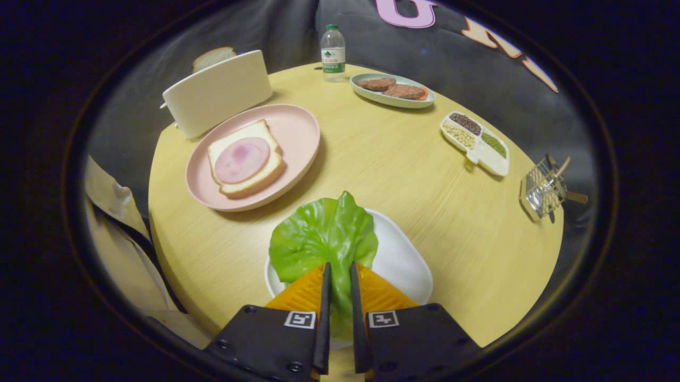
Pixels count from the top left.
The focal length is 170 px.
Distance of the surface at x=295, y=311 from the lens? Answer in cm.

6.9 cm.

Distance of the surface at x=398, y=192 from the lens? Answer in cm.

20.7 cm.

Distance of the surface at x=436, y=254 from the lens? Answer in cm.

16.7 cm.

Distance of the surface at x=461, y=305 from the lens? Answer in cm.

13.0 cm.

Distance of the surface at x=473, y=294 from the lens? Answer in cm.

13.5 cm.

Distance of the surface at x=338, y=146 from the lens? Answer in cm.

24.4 cm.

